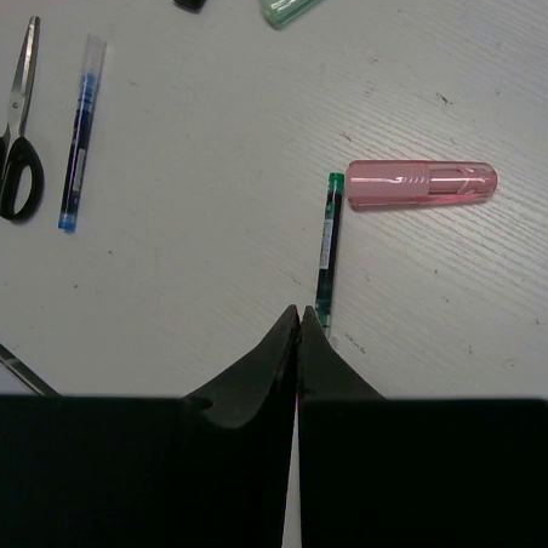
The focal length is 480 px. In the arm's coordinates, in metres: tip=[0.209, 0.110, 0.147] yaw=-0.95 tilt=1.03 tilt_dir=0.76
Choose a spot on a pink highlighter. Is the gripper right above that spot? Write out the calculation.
Pink highlighter: pixel (377, 183)
Spot straight below the gripper: (362, 321)
Offset right in the picture ~ 0.011 m
Offset up in the picture ~ 0.079 m
Picture right, in the arm's axes = (cos(yaw), sin(yaw)) = (cos(-0.95), sin(-0.95)) = (0.582, -0.813)
Picture up, in the arm's axes = (-sin(yaw), cos(yaw)) = (0.813, 0.582)
Move = offset right * picture right + offset up * picture up = 0.011 * (0.582, -0.813) + 0.079 * (0.813, 0.582) = (0.071, 0.037) m
Goal = tip + move = (0.209, 0.110) + (0.071, 0.037) = (0.280, 0.147) m
Length of the move = sqrt(0.071**2 + 0.037**2) = 0.080 m
Lined up (within 0.02 m)? 0.080 >= 0.02, so no
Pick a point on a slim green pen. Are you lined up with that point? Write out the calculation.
Slim green pen: pixel (324, 298)
Spot straight below the gripper: (362, 321)
Offset right in the picture ~ -0.022 m
Offset up in the picture ~ 0.013 m
Picture right, in the arm's axes = (cos(yaw), sin(yaw)) = (cos(-0.95), sin(-0.95)) = (0.582, -0.813)
Picture up, in the arm's axes = (-sin(yaw), cos(yaw)) = (0.813, 0.582)
Move = offset right * picture right + offset up * picture up = -0.022 * (0.582, -0.813) + 0.013 * (0.813, 0.582) = (-0.002, 0.025) m
Goal = tip + move = (0.209, 0.110) + (-0.002, 0.025) = (0.207, 0.135) m
Length of the move = sqrt((-0.002)**2 + 0.025**2) = 0.025 m
Lined up (within 0.02 m)? 0.025 >= 0.02, so no
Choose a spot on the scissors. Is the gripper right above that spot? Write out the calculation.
Scissors: pixel (9, 153)
Spot straight below the gripper: (362, 321)
Offset right in the picture ~ -0.263 m
Offset up in the picture ~ 0.124 m
Picture right, in the arm's axes = (cos(yaw), sin(yaw)) = (cos(-0.95), sin(-0.95)) = (0.582, -0.813)
Picture up, in the arm's axes = (-sin(yaw), cos(yaw)) = (0.813, 0.582)
Move = offset right * picture right + offset up * picture up = -0.263 * (0.582, -0.813) + 0.124 * (0.813, 0.582) = (-0.052, 0.286) m
Goal = tip + move = (0.209, 0.110) + (-0.052, 0.286) = (0.157, 0.396) m
Length of the move = sqrt((-0.052)**2 + 0.286**2) = 0.291 m
Lined up (within 0.02 m)? 0.291 >= 0.02, so no
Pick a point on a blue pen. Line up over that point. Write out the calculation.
Blue pen: pixel (95, 45)
Spot straight below the gripper: (362, 321)
Offset right in the picture ~ -0.195 m
Offset up in the picture ~ 0.201 m
Picture right, in the arm's axes = (cos(yaw), sin(yaw)) = (cos(-0.95), sin(-0.95)) = (0.582, -0.813)
Picture up, in the arm's axes = (-sin(yaw), cos(yaw)) = (0.813, 0.582)
Move = offset right * picture right + offset up * picture up = -0.195 * (0.582, -0.813) + 0.201 * (0.813, 0.582) = (0.050, 0.276) m
Goal = tip + move = (0.209, 0.110) + (0.050, 0.276) = (0.259, 0.386) m
Length of the move = sqrt(0.050**2 + 0.276**2) = 0.280 m
Lined up already (within 0.02 m)? 0.280 >= 0.02, so no
